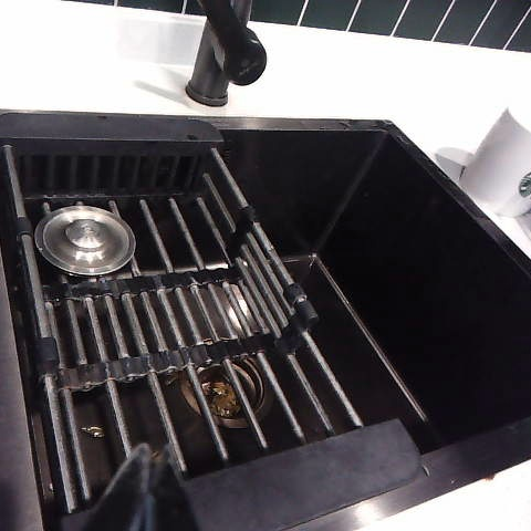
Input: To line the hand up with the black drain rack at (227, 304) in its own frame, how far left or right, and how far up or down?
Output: The sideways and vertical offset from the gripper's axis to the black drain rack at (227, 304) is 2.8 cm to the right and 17.5 cm down.
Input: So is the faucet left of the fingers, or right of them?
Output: Right.
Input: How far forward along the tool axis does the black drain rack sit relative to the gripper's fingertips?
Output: The black drain rack: 32.2 cm.
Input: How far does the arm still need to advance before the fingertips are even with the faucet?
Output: That'd be 42.9 cm.
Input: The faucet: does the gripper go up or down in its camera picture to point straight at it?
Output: Head up to aim at the faucet.
